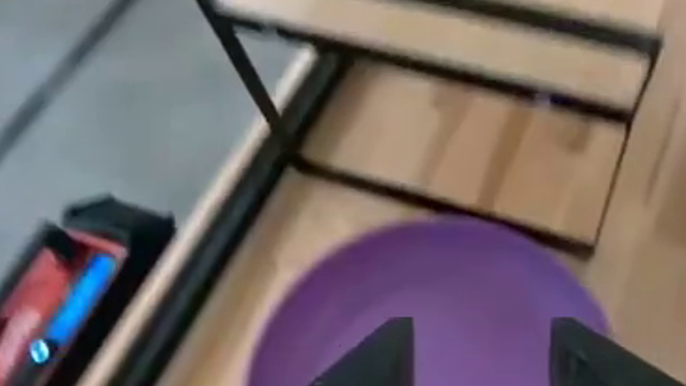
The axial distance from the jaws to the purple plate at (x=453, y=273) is 22.8 centimeters.
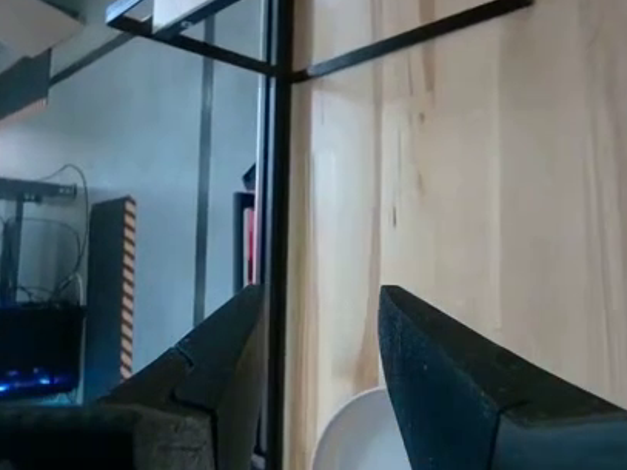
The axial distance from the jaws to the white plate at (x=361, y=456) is 18.8 centimeters.
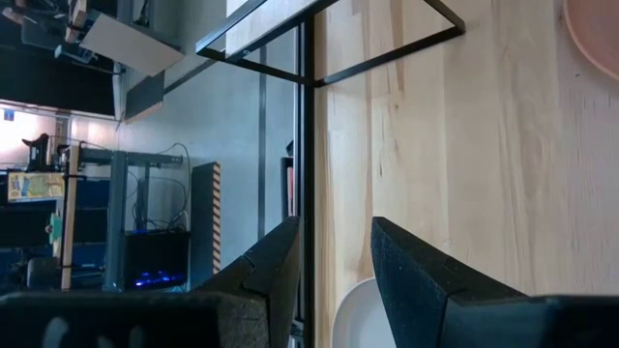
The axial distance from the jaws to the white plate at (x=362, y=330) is 18.7 centimeters.
